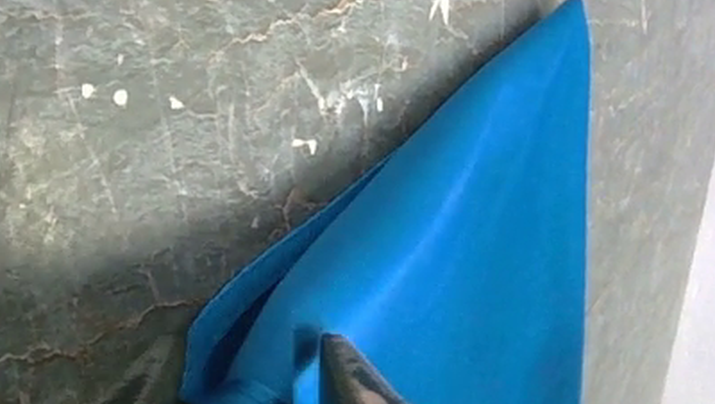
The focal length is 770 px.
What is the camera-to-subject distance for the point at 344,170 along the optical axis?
7.80 inches

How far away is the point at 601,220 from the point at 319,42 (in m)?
0.289

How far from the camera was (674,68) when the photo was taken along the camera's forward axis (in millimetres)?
519

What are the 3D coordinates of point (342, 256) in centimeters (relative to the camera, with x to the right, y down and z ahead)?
(-0.4, 1.3, 17.9)

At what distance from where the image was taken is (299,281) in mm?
169

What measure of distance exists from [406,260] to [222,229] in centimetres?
5.3

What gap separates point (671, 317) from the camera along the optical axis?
2.279 ft

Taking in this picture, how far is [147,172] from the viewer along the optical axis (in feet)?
0.458

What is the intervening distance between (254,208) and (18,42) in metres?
0.068

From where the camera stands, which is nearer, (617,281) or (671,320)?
(617,281)

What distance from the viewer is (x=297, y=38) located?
0.173 m

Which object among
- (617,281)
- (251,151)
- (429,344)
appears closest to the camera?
(251,151)

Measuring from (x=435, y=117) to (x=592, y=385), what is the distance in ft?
1.042

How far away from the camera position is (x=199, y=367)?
0.148 m

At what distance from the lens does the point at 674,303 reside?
2.315ft

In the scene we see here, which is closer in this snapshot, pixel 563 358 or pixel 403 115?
pixel 403 115

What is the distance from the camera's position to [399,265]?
0.191 metres

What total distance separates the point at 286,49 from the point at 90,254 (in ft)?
0.216

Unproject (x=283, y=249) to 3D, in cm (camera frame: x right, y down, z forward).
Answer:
(-1.7, 1.1, 17.6)

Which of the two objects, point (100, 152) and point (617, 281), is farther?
point (617, 281)

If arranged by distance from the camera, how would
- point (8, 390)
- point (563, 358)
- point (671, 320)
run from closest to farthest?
point (8, 390), point (563, 358), point (671, 320)

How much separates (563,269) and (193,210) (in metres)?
0.201

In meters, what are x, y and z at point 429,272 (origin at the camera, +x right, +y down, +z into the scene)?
(0.018, 0.019, 0.209)
